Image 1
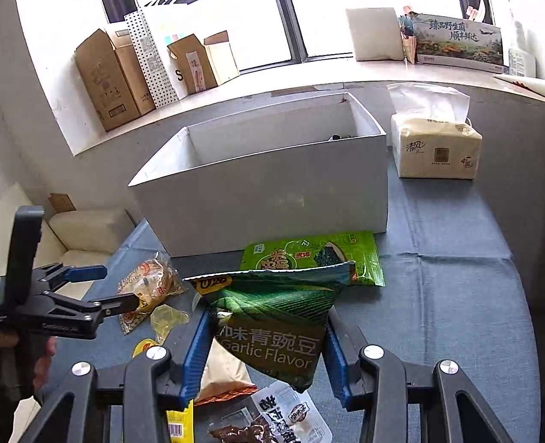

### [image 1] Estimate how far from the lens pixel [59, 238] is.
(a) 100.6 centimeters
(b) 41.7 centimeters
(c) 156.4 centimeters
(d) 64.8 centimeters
a

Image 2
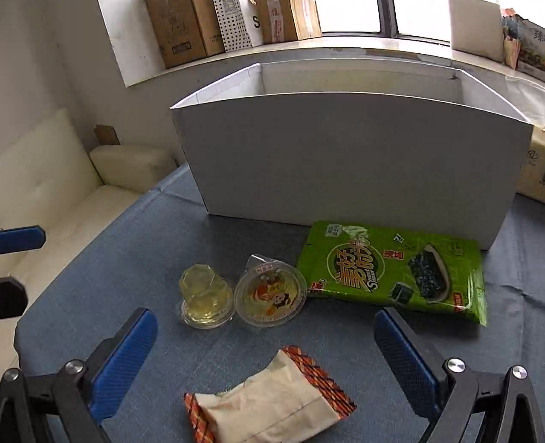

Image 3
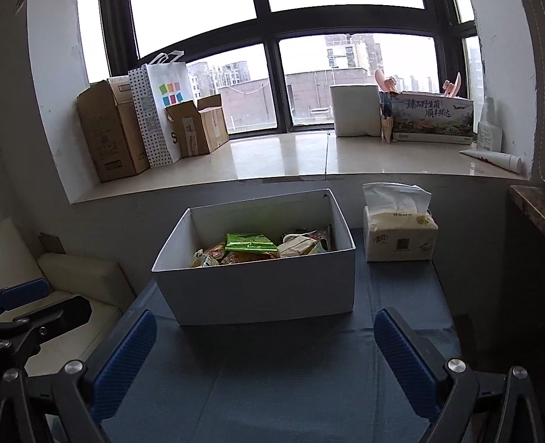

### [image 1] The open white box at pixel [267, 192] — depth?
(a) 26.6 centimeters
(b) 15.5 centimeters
a

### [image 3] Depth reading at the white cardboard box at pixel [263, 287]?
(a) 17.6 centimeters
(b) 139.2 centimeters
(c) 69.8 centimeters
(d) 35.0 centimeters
d

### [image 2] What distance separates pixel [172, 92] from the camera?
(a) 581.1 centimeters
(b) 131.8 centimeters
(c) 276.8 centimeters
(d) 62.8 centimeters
d

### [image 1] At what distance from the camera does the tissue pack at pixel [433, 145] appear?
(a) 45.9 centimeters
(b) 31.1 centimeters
b

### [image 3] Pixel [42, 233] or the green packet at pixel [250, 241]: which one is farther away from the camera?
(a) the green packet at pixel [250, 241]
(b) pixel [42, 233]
b

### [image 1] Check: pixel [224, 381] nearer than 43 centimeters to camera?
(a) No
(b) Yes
b

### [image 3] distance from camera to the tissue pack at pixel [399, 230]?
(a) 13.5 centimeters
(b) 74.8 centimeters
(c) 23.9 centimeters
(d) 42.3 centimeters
d

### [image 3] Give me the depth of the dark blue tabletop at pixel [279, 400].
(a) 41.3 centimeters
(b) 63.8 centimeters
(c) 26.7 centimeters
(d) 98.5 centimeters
c

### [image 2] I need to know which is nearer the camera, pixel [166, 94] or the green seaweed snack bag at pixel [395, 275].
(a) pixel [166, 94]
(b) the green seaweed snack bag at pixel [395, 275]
b

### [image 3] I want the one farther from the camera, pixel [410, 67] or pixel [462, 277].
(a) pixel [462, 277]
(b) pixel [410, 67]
b

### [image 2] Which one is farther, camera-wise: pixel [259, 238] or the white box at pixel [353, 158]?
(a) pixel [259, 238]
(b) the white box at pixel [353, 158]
a

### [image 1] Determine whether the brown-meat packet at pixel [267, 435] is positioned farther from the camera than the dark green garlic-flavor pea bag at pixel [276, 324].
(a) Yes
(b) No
a

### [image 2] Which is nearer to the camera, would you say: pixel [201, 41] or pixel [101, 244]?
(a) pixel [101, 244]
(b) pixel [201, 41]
a

